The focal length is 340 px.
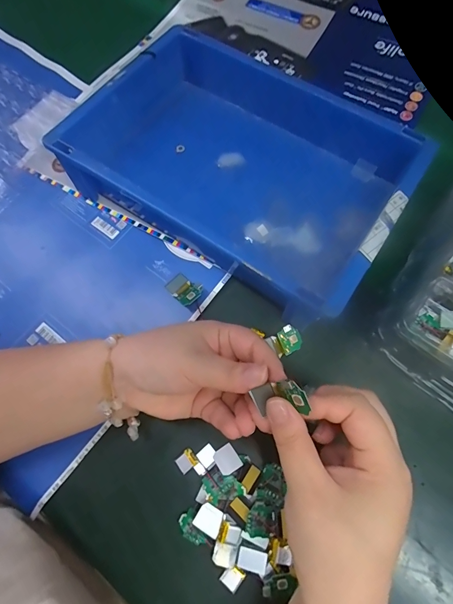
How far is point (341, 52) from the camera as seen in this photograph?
457mm

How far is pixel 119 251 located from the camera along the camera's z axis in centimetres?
35.4

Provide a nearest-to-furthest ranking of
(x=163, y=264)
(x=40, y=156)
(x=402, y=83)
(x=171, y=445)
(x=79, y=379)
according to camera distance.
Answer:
(x=79, y=379) < (x=171, y=445) < (x=163, y=264) < (x=40, y=156) < (x=402, y=83)

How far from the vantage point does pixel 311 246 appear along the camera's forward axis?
0.334 metres

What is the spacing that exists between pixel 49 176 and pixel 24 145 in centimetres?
5.0

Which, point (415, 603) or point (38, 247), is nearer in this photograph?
point (415, 603)

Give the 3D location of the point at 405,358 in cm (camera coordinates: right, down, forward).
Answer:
(14.3, 4.5, 27.5)

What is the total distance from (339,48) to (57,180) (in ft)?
1.325

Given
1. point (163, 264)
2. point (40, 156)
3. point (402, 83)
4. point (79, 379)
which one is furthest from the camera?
point (402, 83)

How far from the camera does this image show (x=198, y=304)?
1.066 feet

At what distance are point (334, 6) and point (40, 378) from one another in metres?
0.603

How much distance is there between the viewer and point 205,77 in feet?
1.309

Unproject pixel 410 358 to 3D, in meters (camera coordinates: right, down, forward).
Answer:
(0.146, 0.045, 0.272)

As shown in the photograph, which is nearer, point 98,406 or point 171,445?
point 98,406

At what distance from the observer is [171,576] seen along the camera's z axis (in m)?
0.272

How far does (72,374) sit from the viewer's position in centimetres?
25.0

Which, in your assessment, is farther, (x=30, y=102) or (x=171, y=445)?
(x=30, y=102)

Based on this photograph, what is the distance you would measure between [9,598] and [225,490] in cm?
14.5

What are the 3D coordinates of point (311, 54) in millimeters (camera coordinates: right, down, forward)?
(114, -333, 464)

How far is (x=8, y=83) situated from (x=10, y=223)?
7.97 inches

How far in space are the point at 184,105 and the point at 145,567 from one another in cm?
46.1

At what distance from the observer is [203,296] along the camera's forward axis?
32.7cm

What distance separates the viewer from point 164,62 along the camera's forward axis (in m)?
0.375
